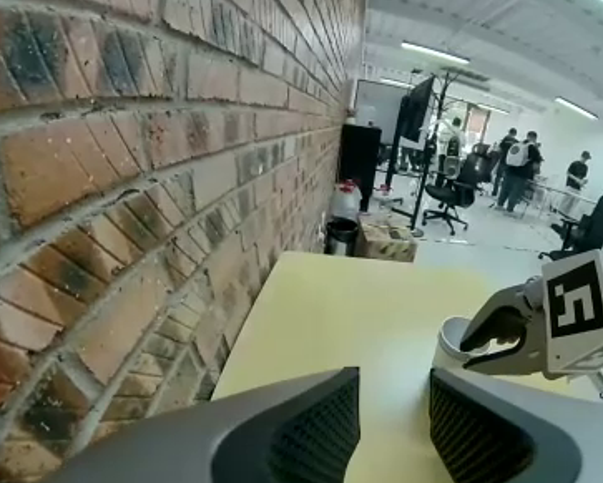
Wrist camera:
How far is pixel (205, 221) from where the picture was taken?
[1] 0.07 m [2] 0.04 m [3] 0.32 m [4] 0.15 m
-> [3] 0.32 m
How far is pixel (447, 304) from where the picture was taken?
[1] 0.71 m [2] 1.06 m [3] 0.48 m
-> [3] 0.48 m
How far is pixel (494, 80) from where the picture was taken?
[1] 0.79 m [2] 3.23 m [3] 1.60 m
-> [2] 3.23 m
How far is pixel (268, 97) from where the picture was taken?
[1] 0.04 m [2] 0.09 m [3] 0.20 m [4] 0.44 m
-> [4] 0.44 m
How far is pixel (575, 238) from where the picture was taken?
[1] 1.37 m [2] 5.51 m [3] 3.46 m [4] 2.18 m
-> [1] 1.37 m
How far is pixel (512, 163) from where the picture was taken?
[1] 1.52 m [2] 6.02 m [3] 3.02 m
-> [3] 3.02 m
Work out how far pixel (537, 213) is from the camera's viewpoint.
[1] 3.20 m [2] 11.59 m [3] 1.68 m [4] 6.09 m
-> [1] 3.20 m
Please compute the straight-line distance between pixel (494, 80) and pixel (268, 97).
[1] 3.70 m [2] 5.19 m
-> [2] 5.19 m
